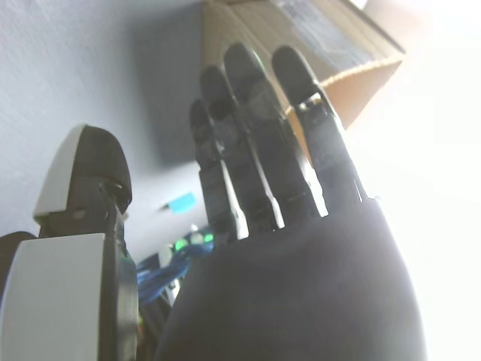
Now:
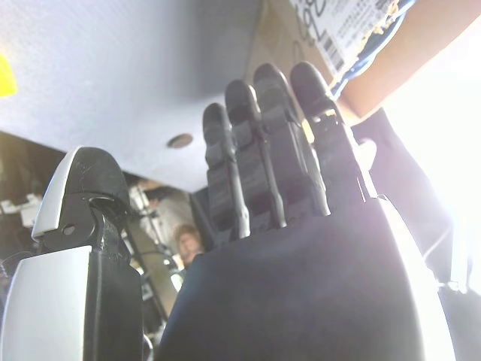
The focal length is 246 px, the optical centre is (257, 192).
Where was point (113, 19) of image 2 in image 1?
[58, 121]
